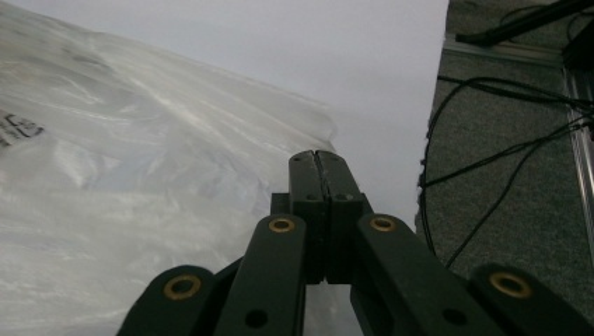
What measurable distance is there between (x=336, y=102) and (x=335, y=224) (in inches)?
3.21

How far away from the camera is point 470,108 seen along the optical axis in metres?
1.000

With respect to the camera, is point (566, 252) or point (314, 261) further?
point (566, 252)

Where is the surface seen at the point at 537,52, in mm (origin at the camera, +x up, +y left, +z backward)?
(415, -867, -1088)

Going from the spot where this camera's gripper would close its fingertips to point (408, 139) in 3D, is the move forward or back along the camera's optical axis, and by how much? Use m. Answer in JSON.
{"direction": "forward", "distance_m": 0.025}

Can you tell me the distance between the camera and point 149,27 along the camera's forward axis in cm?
17.2

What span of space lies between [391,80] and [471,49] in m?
1.197

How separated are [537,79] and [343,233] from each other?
1299 millimetres

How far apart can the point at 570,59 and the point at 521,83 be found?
6.98 inches

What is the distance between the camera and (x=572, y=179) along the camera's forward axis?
87.5cm

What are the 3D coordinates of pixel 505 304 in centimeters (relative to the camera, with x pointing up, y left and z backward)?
(-2.3, -3.5, -5.1)

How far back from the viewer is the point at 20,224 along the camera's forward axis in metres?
0.097

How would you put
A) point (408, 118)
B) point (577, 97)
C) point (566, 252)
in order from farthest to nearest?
point (577, 97)
point (566, 252)
point (408, 118)

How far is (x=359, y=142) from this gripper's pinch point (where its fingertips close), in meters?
0.037

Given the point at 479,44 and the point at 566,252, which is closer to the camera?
the point at 566,252

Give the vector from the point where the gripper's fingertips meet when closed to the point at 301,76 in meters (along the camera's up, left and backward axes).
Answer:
(0.053, 0.006, -0.043)

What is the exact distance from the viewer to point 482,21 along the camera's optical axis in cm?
114.9

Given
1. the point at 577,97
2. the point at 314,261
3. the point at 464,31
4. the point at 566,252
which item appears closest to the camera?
the point at 314,261

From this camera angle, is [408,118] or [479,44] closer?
[408,118]

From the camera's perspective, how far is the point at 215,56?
16.4cm

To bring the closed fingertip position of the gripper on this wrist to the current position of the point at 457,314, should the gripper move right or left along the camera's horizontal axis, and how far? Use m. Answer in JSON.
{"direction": "right", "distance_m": 0.017}

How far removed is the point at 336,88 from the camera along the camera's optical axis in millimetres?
150

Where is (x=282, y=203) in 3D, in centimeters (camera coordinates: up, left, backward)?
(-1.1, 0.4, -9.0)

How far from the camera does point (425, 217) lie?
846 millimetres

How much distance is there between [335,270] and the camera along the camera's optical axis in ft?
0.265

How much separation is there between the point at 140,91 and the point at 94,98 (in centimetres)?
2.2

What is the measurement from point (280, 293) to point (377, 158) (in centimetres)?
9.4
